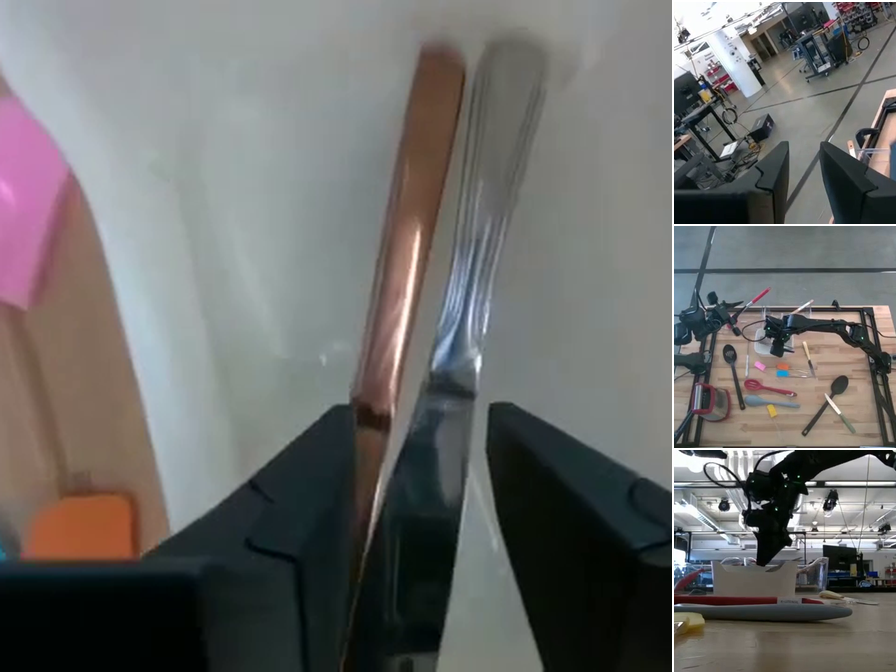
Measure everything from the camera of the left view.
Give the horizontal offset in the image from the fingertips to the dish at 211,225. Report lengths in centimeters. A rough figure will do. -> left 6cm
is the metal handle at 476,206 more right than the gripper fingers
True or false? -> true
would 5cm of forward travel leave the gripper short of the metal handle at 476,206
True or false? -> true
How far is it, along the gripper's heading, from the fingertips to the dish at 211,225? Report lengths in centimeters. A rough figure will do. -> approximately 9cm
